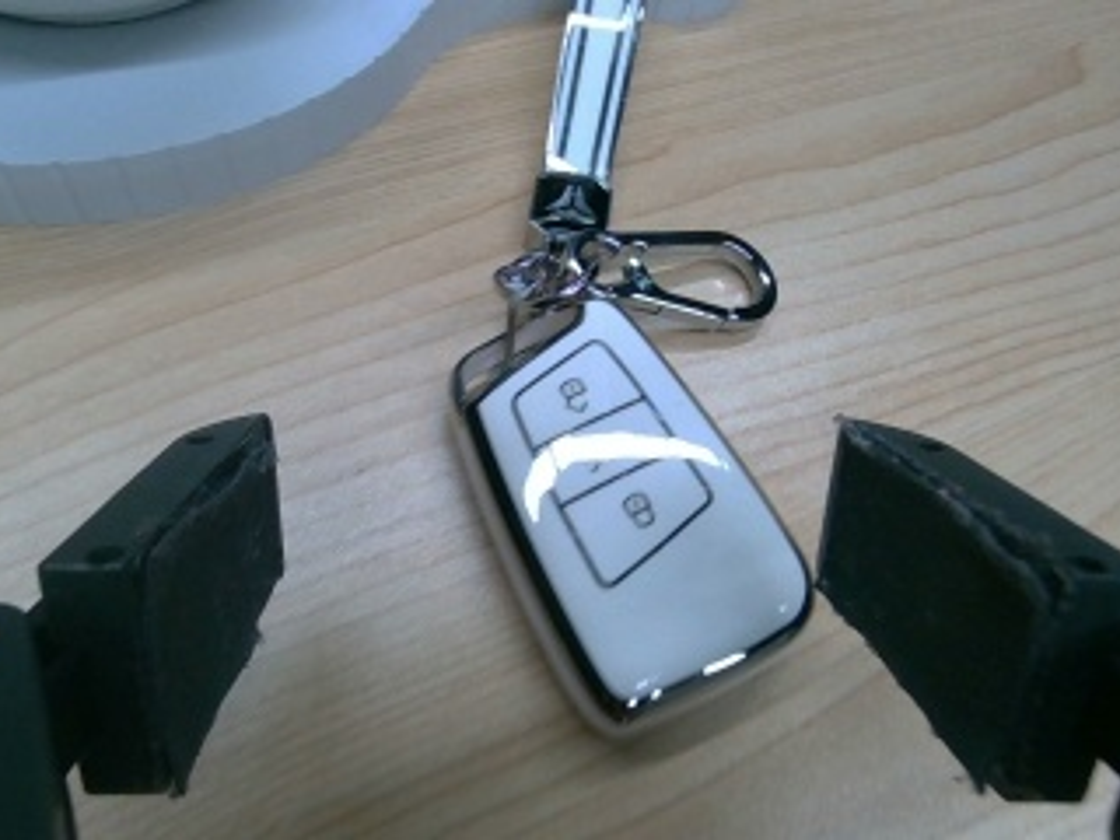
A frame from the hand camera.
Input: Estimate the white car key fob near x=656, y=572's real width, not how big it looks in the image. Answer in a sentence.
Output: Measured across, the white car key fob near x=656, y=572 comes to 40 millimeters.
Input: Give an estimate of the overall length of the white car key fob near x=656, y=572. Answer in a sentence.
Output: In the real world, the longest dimension of the white car key fob near x=656, y=572 is about 65 millimeters.
